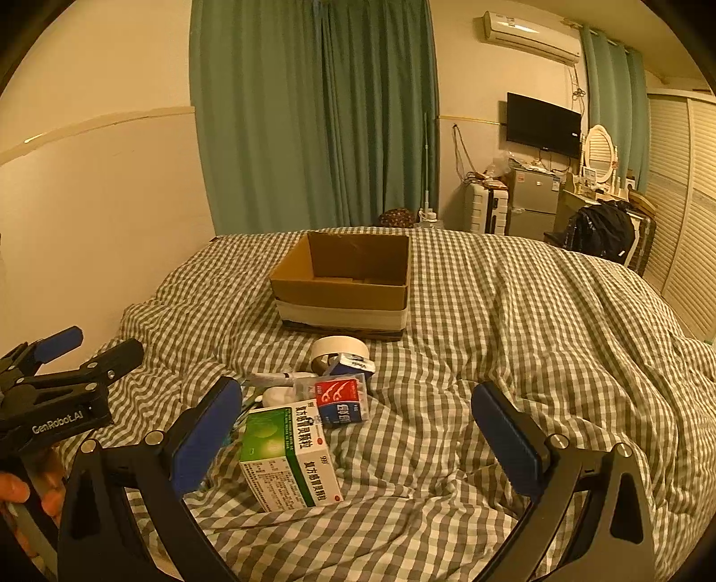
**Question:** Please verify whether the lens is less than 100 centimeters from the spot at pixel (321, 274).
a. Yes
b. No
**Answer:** a. Yes

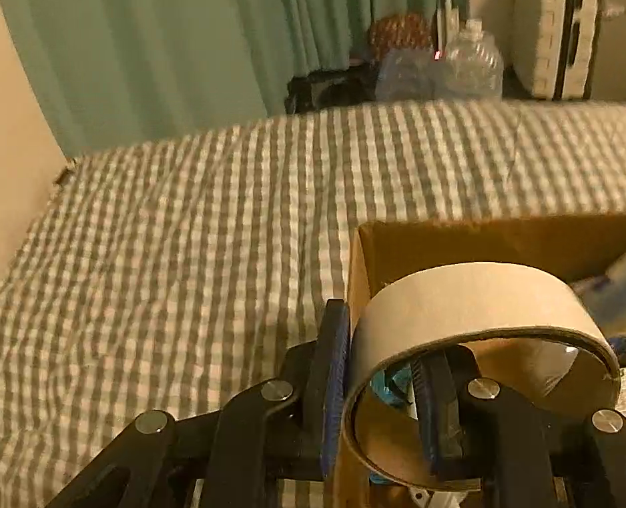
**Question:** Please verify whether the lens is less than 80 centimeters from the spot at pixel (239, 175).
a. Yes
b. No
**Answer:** a. Yes

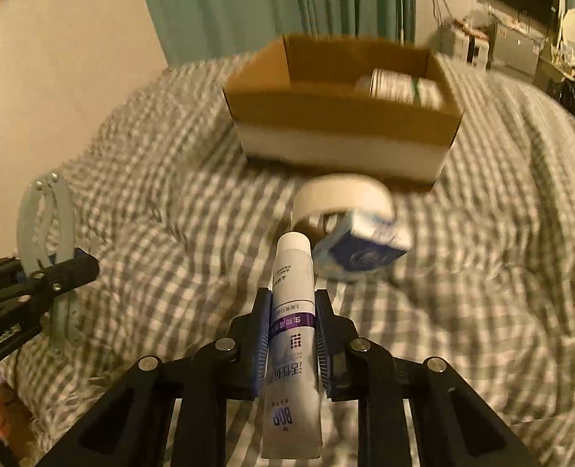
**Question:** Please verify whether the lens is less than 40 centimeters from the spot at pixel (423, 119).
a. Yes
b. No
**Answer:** a. Yes

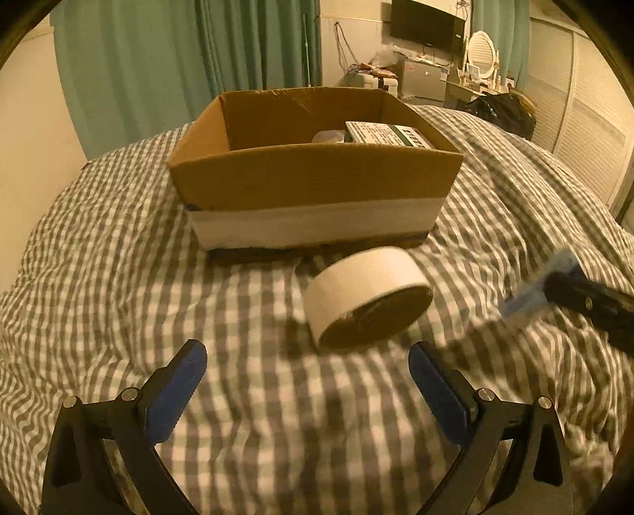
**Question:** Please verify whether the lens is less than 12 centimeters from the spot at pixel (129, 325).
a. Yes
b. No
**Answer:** b. No

